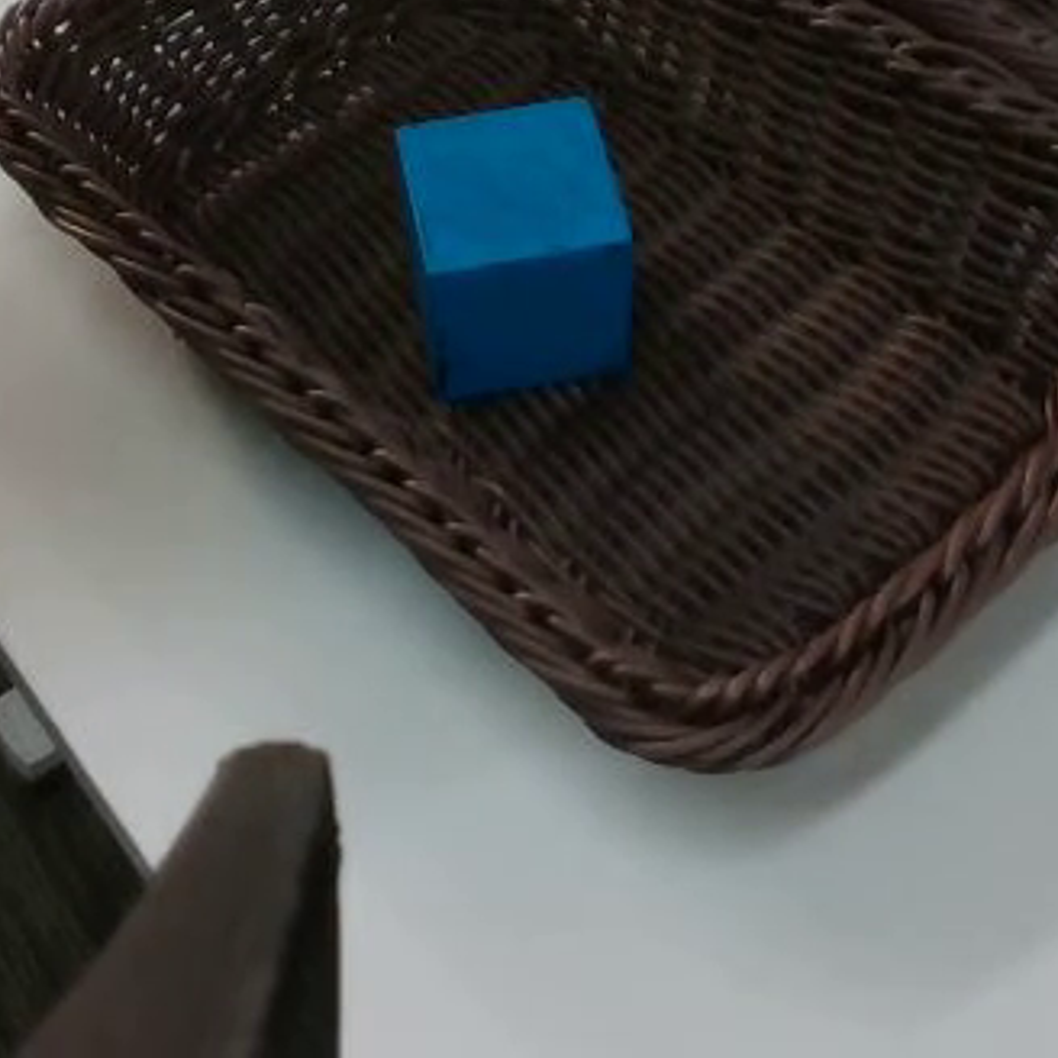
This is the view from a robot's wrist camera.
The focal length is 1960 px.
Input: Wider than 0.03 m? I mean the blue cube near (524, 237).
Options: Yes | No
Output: Yes
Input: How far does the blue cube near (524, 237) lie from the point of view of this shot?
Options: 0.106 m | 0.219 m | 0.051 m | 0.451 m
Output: 0.451 m
